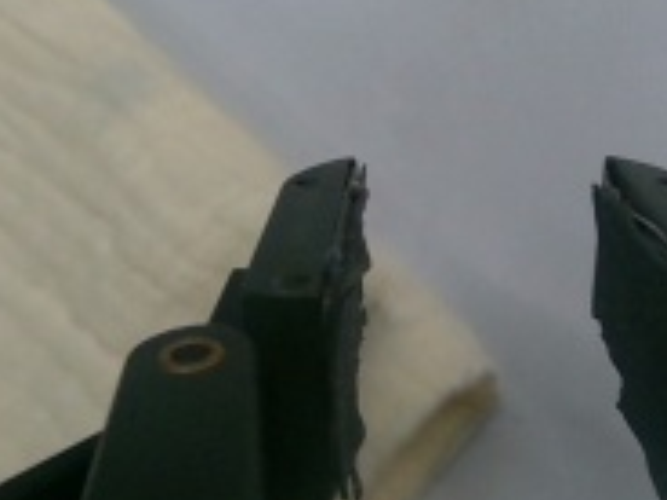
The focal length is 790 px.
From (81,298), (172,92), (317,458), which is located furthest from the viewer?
(172,92)

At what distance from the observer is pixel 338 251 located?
0.274ft

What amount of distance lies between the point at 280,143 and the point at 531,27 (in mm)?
56

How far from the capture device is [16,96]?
0.522 ft

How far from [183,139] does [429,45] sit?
0.052 metres

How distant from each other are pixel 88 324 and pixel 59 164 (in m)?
0.044

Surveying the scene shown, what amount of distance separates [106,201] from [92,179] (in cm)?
1.3

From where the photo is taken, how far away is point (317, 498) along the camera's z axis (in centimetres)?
7.9

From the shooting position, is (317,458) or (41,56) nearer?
(317,458)

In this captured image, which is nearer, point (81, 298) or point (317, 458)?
point (317, 458)

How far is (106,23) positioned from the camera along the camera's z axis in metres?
0.163

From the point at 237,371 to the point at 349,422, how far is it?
1.9 centimetres

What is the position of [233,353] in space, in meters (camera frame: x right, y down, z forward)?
(-0.009, 0.009, 0.072)

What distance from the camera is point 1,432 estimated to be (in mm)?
109

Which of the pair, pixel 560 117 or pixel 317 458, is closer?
pixel 317 458

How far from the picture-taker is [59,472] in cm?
6.9

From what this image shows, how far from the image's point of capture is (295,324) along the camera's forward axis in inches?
2.96

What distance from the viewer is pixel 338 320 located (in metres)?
0.079

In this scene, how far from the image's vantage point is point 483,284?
135mm

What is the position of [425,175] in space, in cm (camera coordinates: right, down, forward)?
(1.7, -1.4, 14.5)

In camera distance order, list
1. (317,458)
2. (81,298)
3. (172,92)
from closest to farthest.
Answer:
1. (317,458)
2. (81,298)
3. (172,92)

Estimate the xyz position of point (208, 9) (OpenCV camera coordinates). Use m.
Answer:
(-0.026, -0.051, 0.165)

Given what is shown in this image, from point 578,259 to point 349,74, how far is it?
0.188 ft
